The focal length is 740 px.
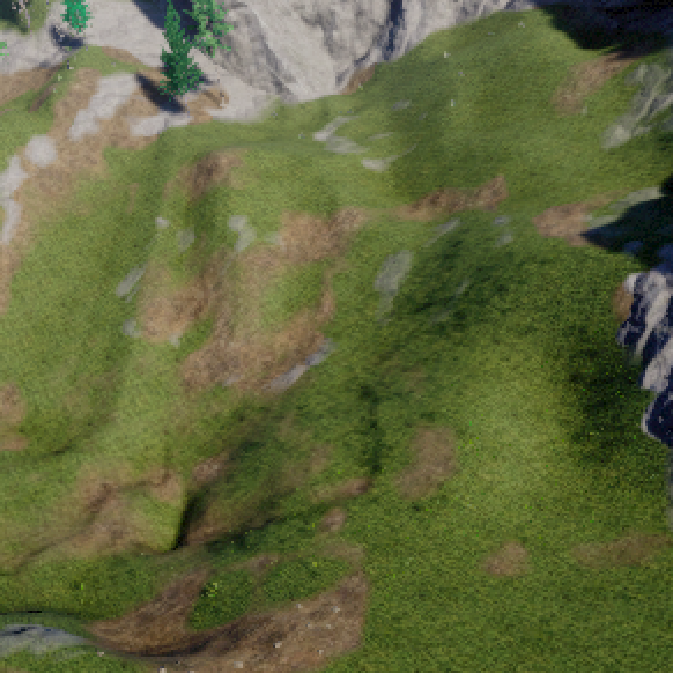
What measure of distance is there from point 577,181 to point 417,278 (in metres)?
12.0

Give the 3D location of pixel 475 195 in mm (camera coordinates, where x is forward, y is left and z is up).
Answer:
(52414, -9204, 9895)

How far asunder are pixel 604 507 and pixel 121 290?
110 feet

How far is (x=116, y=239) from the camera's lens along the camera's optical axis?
184ft

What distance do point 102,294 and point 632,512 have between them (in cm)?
3555

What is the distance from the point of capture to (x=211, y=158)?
192ft

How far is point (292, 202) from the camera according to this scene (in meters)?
55.7

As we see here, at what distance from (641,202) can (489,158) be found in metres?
12.2

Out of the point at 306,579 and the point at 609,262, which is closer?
the point at 306,579

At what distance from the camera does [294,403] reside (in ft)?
140

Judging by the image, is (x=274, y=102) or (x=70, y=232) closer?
(x=70, y=232)

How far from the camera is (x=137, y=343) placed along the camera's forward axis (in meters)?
48.5

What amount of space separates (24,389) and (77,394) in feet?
12.8

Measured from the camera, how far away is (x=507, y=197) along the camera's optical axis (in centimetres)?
5051

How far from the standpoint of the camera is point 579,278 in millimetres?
40131

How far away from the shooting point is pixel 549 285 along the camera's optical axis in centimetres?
4084

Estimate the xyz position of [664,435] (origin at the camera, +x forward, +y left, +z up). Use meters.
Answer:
(33.68, -12.65, -3.56)

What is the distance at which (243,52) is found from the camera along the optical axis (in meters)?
71.1

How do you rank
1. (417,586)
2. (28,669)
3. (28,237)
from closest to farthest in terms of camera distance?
1. (28,669)
2. (417,586)
3. (28,237)

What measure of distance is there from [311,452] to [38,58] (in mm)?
55129

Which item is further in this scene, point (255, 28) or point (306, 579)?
point (255, 28)

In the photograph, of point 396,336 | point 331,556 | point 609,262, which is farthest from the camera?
point 396,336

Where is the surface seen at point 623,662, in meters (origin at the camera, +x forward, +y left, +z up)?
(26.15, -8.14, -9.37)
